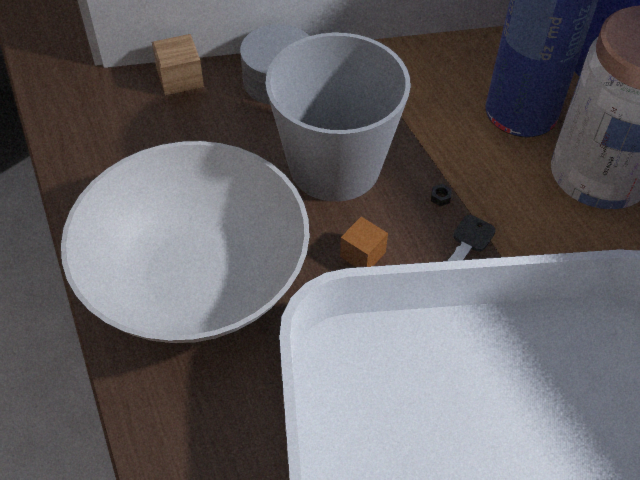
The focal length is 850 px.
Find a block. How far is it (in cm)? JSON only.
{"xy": [178, 64], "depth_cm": 61.4}
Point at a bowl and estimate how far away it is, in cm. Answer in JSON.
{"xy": [185, 241], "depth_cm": 55.2}
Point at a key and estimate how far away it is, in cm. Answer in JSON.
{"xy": [471, 236], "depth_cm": 55.7}
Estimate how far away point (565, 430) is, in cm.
47.8
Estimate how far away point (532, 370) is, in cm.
50.0
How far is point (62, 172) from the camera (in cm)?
59.0
